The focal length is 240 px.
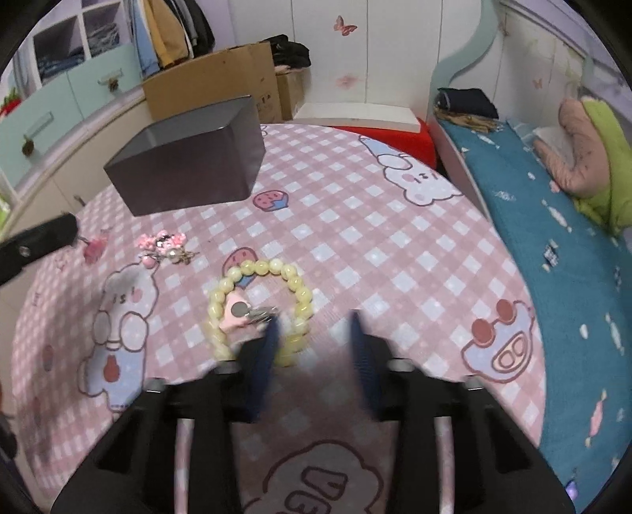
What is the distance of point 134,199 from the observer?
0.191 metres

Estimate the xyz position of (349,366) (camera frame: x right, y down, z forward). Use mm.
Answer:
(19, 52, 114)

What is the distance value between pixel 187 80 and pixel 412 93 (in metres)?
1.192

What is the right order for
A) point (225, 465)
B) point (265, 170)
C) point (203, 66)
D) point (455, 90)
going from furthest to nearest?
point (455, 90) > point (203, 66) > point (265, 170) > point (225, 465)

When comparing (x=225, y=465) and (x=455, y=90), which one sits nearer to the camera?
(x=225, y=465)

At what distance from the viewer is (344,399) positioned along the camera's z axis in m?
0.105

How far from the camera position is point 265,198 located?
19.8 cm

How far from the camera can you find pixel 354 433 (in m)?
0.094

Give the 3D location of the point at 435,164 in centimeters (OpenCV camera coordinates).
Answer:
(65.6, -52.3, 109.6)

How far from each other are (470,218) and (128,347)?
27.5cm

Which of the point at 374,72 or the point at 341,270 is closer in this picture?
the point at 341,270

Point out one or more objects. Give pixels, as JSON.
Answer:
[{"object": "pale-yellow beaded bracelet", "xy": [257, 305]}]

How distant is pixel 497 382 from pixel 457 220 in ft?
0.407

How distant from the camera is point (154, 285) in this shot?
0.506 feet

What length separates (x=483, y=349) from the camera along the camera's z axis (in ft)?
0.353

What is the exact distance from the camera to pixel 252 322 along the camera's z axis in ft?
0.434

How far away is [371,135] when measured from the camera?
3.416ft

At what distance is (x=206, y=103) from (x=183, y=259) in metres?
0.798
